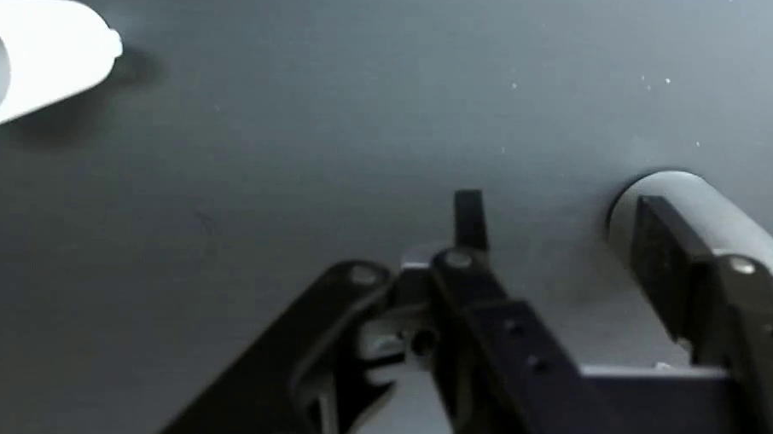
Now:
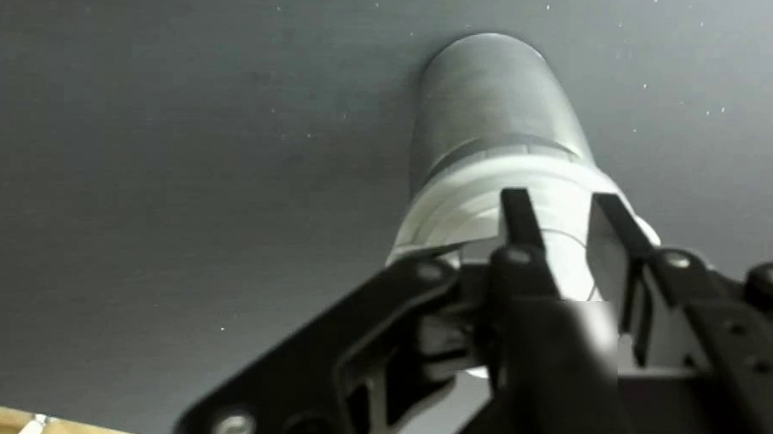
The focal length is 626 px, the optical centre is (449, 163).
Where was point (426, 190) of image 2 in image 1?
hidden
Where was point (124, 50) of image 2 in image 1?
[370, 255]
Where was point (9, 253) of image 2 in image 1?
hidden
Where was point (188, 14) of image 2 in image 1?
[416, 217]
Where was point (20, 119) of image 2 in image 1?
hidden
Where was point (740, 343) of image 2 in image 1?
on the gripper
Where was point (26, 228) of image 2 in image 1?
hidden
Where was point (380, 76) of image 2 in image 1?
[574, 227]
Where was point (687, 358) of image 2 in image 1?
on the gripper
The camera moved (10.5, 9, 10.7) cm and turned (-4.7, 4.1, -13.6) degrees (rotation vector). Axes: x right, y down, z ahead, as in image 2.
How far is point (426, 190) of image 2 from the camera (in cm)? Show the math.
Match in image 1: hidden, so can't triangulate
Depth ≈ 20.0 cm
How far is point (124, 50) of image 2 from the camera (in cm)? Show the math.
Match in image 1: (370, 255)
Lens distortion: small
Without the rotation = (370, 255) rotated by (4.7, -4.1, 13.6) degrees = (312, 178)
Parallax in x = 312 - 124 = 188 px
Pixels from centre = 312 - 449 = -137 px
Depth = (focal length * move right - pixels from centre * move ahead) / parallax = (626 * 10.5 - (-137) * 10.7) / 188 = (6573 - (-1465.9)) / 188 = 8038.9 / 188 = 42.8 cm
